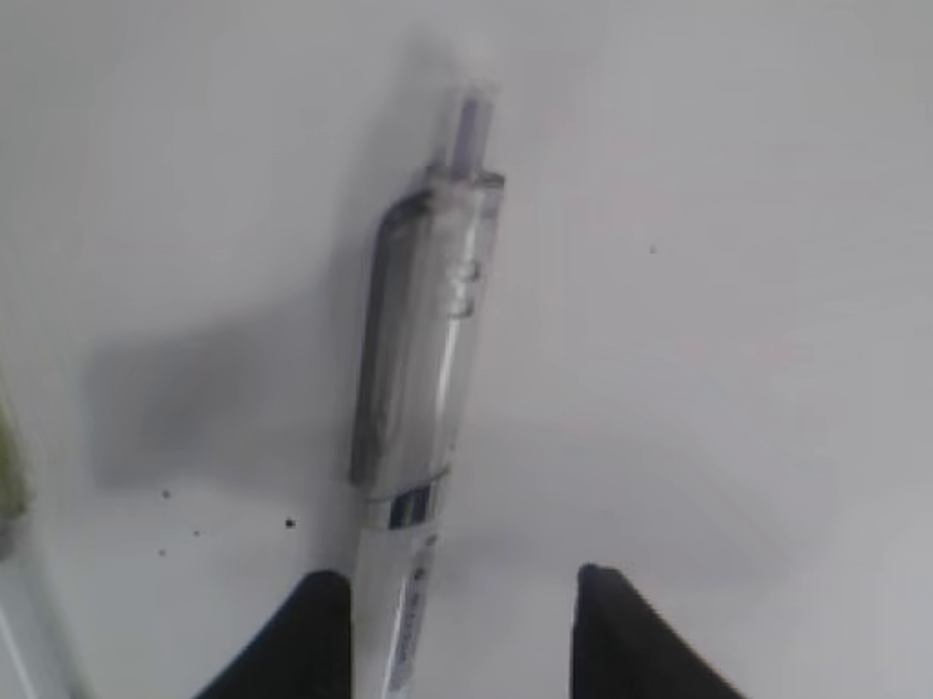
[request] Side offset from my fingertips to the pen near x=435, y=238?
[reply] Left by 0.004 m
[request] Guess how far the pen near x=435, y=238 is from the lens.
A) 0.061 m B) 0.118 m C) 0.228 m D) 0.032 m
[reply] B
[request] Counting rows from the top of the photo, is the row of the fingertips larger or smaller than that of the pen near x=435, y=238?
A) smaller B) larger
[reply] B
